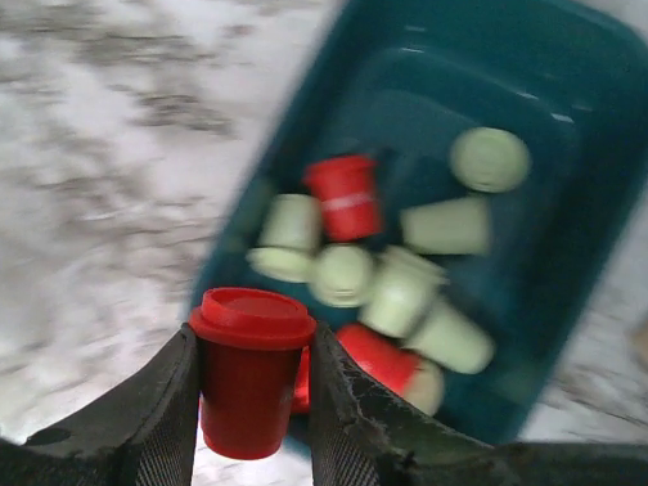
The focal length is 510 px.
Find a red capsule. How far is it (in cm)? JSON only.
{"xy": [251, 382], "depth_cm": 13.1}
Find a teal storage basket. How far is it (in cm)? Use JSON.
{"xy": [517, 73], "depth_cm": 28.1}
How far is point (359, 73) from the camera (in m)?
0.296
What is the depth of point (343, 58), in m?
0.272
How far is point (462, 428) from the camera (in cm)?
26.4
